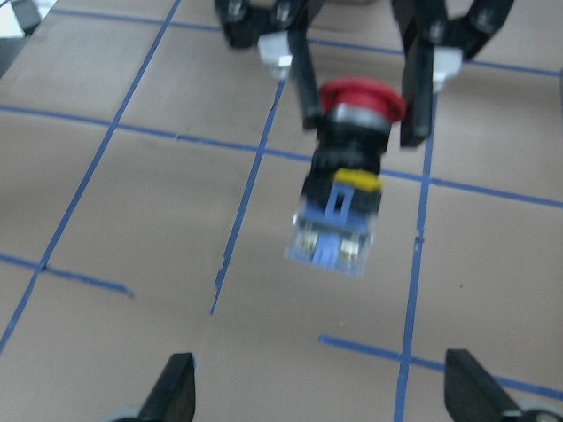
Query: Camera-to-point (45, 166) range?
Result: 59.0 cm
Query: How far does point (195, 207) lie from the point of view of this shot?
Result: 55.2 cm
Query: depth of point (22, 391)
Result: 47.1 cm
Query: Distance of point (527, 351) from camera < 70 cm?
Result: yes
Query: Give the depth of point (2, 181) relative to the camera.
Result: 58.3 cm
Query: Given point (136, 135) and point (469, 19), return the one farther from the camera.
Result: point (136, 135)
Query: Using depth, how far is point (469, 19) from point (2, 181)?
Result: 61.2 cm
